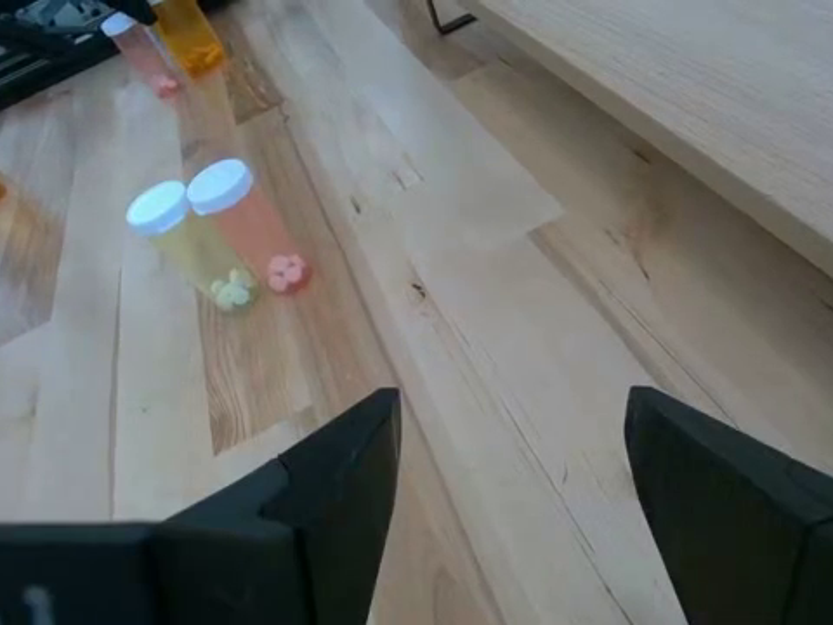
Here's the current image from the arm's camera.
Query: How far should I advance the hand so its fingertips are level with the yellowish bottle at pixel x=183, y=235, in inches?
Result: ~5.5 inches
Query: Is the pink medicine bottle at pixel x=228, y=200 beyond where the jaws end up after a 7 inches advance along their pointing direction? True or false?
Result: false
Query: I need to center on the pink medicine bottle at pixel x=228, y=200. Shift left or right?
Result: left
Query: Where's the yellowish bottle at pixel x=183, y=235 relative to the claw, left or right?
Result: left
